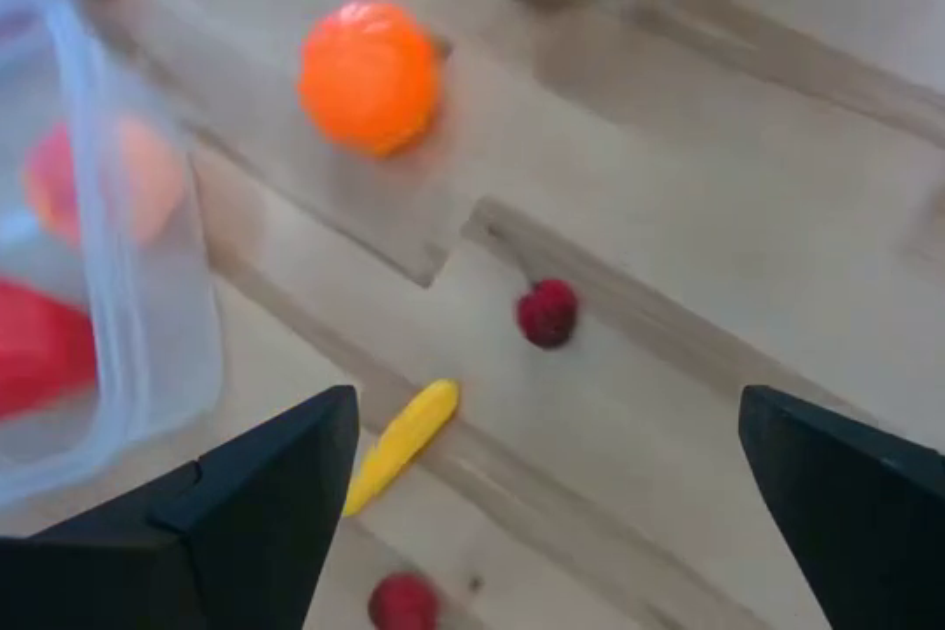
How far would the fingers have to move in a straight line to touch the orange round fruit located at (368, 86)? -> Something like 141 millimetres.
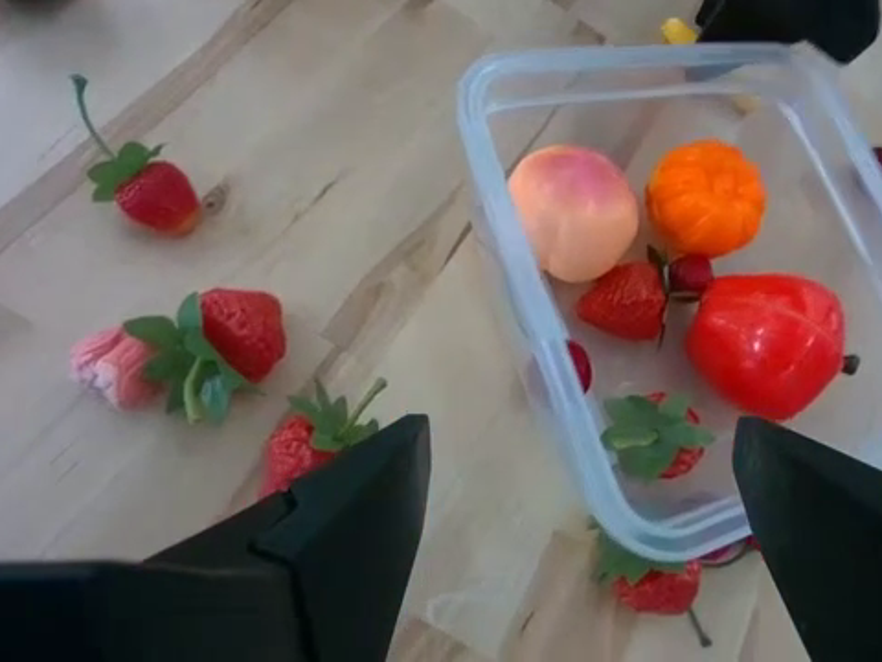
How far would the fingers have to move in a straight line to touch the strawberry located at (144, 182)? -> Something like 181 millimetres.
